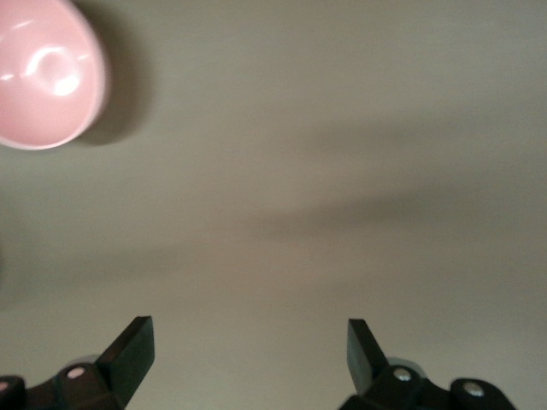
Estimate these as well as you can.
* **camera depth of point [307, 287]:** 0.40 m
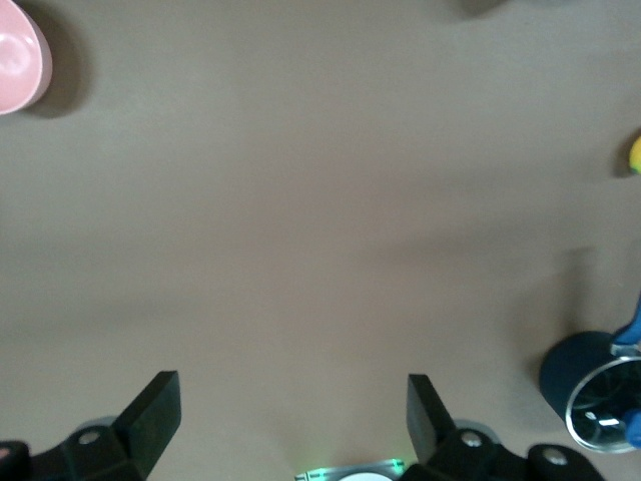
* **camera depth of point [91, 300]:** 0.57 m
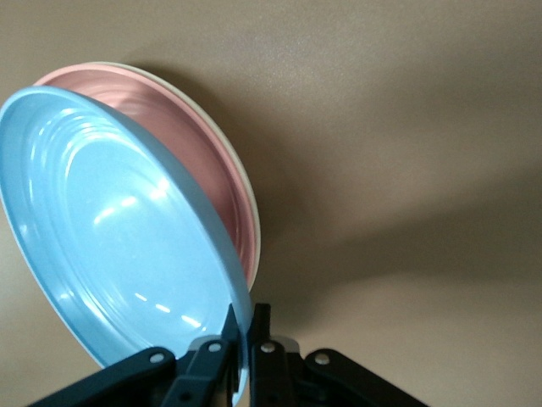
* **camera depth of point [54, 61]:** 0.24 m
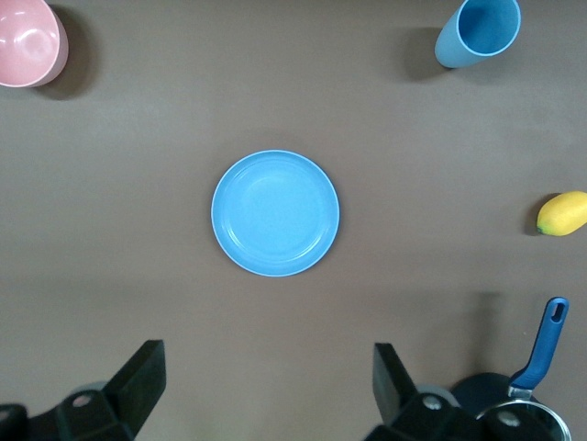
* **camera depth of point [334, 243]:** 0.59 m
